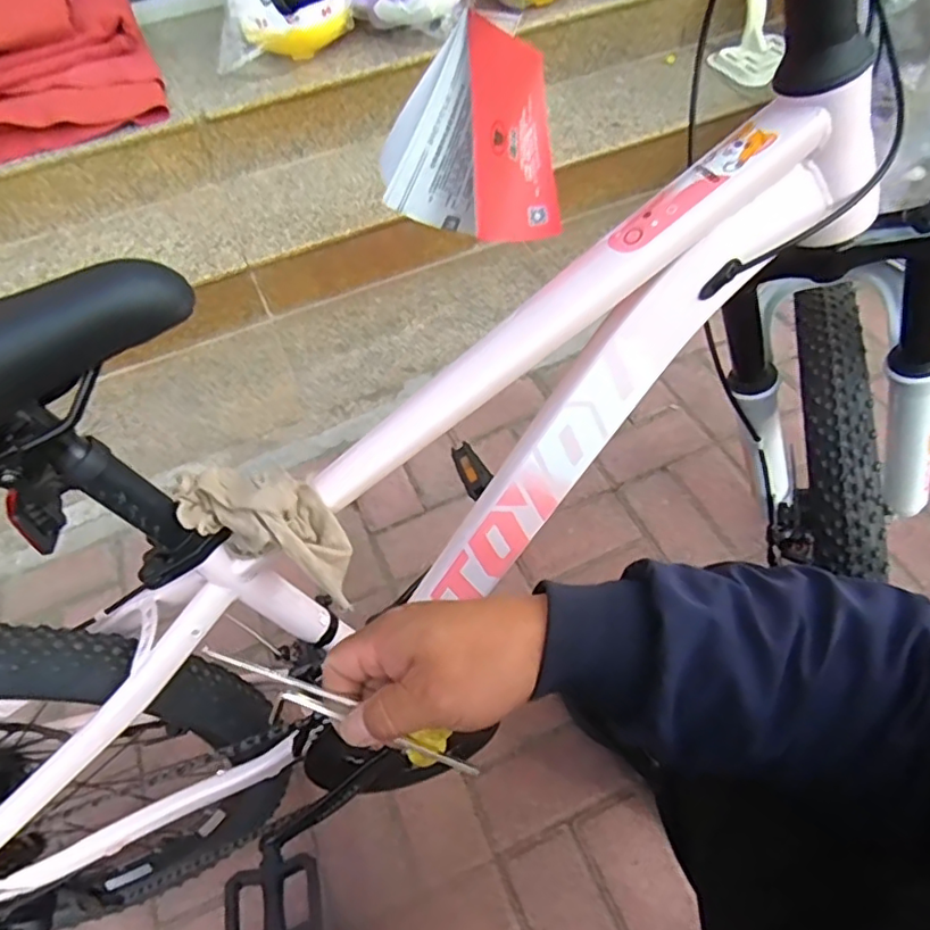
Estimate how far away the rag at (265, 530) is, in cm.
45.6
